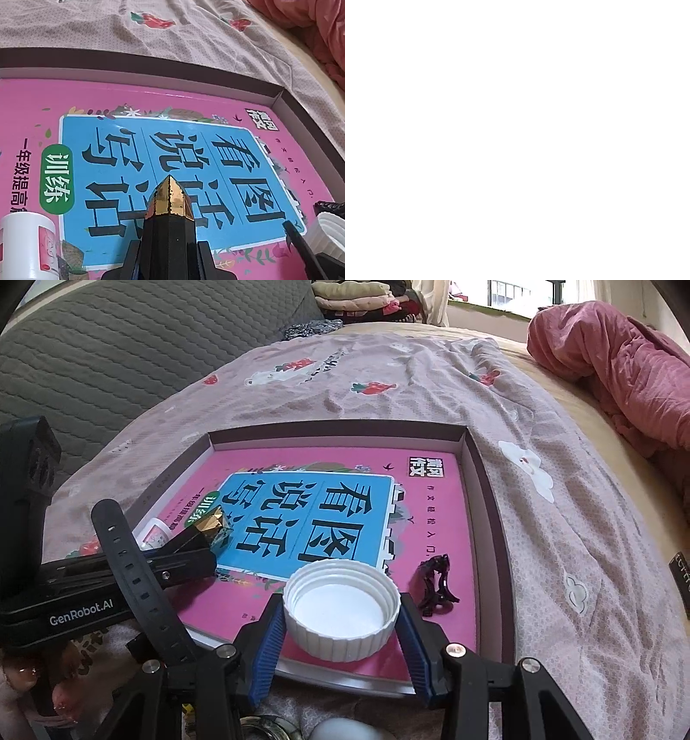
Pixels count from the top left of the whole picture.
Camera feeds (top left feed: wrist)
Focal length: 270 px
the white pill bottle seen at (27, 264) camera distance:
3.2 inches
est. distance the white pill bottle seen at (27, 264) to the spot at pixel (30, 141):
3.8 inches
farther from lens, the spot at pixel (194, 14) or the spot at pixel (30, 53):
The spot at pixel (194, 14)
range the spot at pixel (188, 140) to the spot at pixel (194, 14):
14.8 inches
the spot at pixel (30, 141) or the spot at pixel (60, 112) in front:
The spot at pixel (30, 141)
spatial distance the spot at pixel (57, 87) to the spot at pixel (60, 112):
1.3 inches
